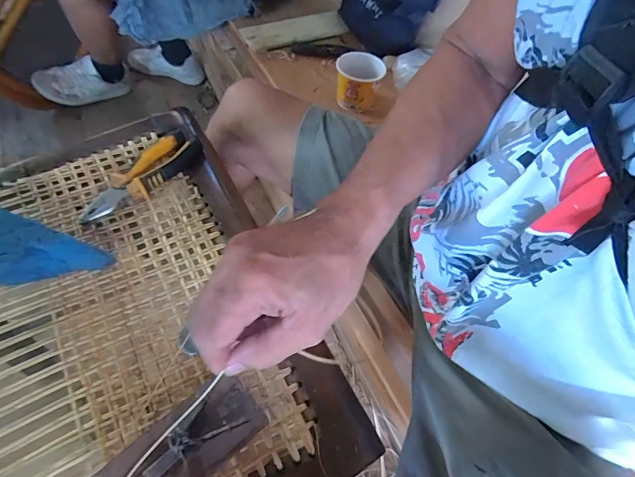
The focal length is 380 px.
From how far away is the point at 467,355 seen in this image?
365 millimetres

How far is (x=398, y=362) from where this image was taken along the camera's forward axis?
0.63 metres

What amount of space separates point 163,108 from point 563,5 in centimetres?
120.8

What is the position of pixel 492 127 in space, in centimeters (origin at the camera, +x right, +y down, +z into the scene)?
(15.8, -10.0, 34.0)

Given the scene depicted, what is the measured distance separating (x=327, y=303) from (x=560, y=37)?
0.19m

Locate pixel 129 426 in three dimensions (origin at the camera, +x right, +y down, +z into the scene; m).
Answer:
(-0.157, 0.157, 0.319)

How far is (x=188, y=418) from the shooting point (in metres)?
0.30

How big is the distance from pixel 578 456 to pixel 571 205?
239mm

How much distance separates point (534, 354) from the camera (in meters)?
0.32

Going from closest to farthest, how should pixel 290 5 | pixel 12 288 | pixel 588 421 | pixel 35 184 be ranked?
pixel 588 421 → pixel 12 288 → pixel 35 184 → pixel 290 5

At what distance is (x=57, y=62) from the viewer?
1.05 metres

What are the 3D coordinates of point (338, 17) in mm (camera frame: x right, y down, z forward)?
(52, -532, 914)

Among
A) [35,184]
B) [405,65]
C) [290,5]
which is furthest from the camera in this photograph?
[290,5]

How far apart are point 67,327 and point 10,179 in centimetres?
21.8

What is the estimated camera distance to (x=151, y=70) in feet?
4.10

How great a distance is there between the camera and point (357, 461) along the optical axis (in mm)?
316

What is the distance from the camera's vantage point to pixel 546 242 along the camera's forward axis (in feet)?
0.79

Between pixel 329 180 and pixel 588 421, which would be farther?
pixel 329 180

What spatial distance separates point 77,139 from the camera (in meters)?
1.11

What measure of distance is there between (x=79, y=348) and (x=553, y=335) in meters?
0.41

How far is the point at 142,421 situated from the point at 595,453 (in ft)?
1.26

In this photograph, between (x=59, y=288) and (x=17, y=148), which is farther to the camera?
(x=17, y=148)

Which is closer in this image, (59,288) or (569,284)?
(569,284)
